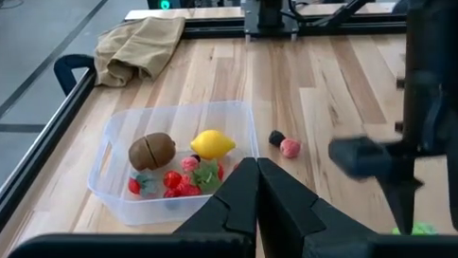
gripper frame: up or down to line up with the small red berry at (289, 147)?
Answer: It's down.
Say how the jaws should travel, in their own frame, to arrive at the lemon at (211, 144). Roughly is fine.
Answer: It's 0.04 m left, 0.12 m down and 0.29 m forward.
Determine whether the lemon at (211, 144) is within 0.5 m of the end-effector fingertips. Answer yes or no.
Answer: Yes
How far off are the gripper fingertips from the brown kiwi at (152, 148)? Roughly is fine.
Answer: 0.34 m away.
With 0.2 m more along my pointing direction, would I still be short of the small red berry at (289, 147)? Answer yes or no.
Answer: Yes
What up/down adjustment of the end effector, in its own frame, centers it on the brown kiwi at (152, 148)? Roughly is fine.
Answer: Move 0.13 m down.
